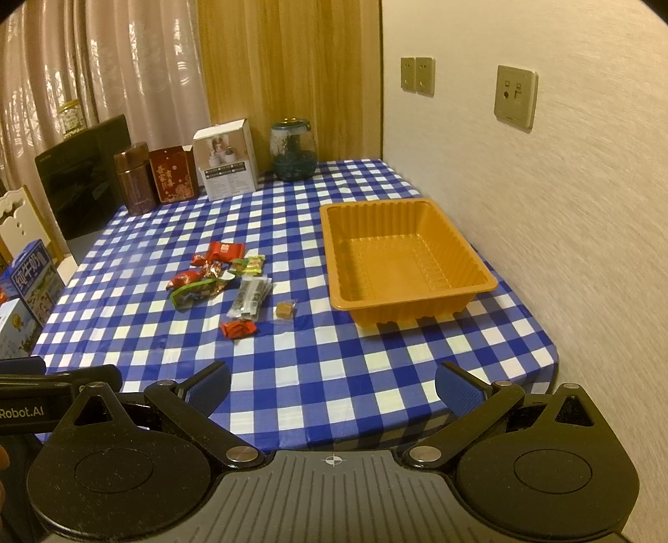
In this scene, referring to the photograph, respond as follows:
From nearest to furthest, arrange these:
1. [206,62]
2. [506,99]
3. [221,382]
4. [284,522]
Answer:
1. [284,522]
2. [221,382]
3. [506,99]
4. [206,62]

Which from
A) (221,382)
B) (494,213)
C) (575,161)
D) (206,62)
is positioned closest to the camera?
(221,382)

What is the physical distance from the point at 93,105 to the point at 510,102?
1.92 meters

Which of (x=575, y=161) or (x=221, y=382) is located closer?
(x=221, y=382)

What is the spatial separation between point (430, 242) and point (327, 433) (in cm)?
37.5

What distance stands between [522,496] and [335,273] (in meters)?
0.36

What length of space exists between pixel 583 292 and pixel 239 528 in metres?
0.41

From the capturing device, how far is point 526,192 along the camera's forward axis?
14.55 inches

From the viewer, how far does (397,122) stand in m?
0.75

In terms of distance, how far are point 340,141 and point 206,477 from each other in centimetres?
95.0

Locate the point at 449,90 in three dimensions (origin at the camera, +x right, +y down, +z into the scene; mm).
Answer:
(226, -378, 482)

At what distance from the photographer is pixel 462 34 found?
1.235 feet

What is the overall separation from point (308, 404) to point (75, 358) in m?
0.39

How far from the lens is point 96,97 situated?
1.12 m

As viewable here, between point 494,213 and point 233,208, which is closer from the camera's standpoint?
point 494,213

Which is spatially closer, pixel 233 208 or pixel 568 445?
pixel 568 445

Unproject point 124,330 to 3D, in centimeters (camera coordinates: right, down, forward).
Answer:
(-33.3, 6.8, 42.5)

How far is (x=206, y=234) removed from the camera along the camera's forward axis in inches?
25.00

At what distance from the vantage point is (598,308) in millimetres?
271

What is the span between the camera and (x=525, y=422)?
7.3cm

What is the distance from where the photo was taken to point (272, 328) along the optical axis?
41.8cm

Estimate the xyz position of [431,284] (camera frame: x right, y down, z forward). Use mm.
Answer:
(154, -5, 465)

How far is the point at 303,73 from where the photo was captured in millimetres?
716
